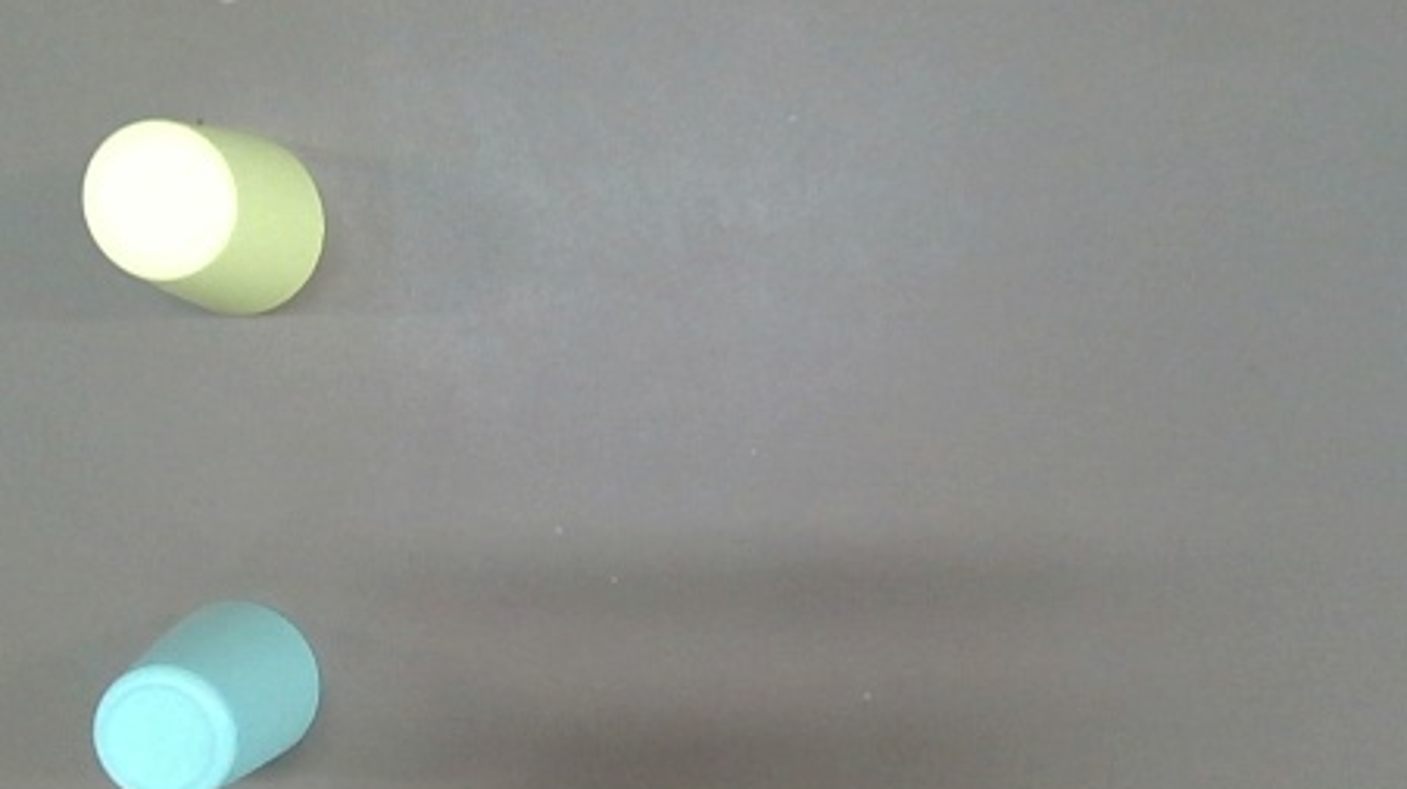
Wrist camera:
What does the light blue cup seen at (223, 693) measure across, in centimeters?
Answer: 6.2 cm.
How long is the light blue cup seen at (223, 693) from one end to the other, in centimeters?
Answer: 9.8 cm.
